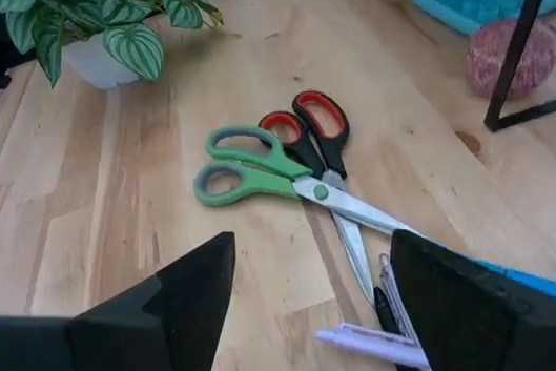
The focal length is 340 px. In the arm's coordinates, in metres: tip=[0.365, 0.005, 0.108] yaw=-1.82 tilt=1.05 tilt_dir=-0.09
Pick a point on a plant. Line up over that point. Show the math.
Plant: pixel (50, 19)
Going straight down, the gripper lands at: (347, 335)
Error right in the image ≈ -0.238 m
Error up in the image ≈ 0.270 m
Image right, in the arm's axes = (cos(yaw), sin(yaw)) = (cos(-1.82), sin(-1.82)) = (-0.247, -0.969)
Image up, in the arm's axes = (-sin(yaw), cos(yaw)) = (0.969, -0.247)
Move = error right × image right + error up × image up = -0.238 × (-0.247, -0.969) + 0.270 × (0.969, -0.247) = (0.320, 0.164) m
Goal = tip + move = (0.365, 0.005) + (0.320, 0.164) = (0.685, 0.169) m
Distance to move = √(0.320² + 0.164²) = 0.360 m
Lined up to begin with (within 0.02 m)? 0.360 ≥ 0.02, so no
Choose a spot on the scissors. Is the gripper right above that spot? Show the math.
Scissors: pixel (326, 163)
Going straight down, the gripper lands at: (347, 335)
Error right in the image ≈ -0.002 m
Error up in the image ≈ 0.129 m
Image right, in the arm's axes = (cos(yaw), sin(yaw)) = (cos(-1.82), sin(-1.82)) = (-0.247, -0.969)
Image up, in the arm's axes = (-sin(yaw), cos(yaw)) = (0.969, -0.247)
Move = error right × image right + error up × image up = -0.002 × (-0.247, -0.969) + 0.129 × (0.969, -0.247) = (0.125, -0.030) m
Goal = tip + move = (0.365, 0.005) + (0.125, -0.030) = (0.490, -0.025) m
Distance to move = √(0.125² + (-0.030)²) = 0.129 m
Lined up (within 0.02 m)? 0.129 ≥ 0.02, so no
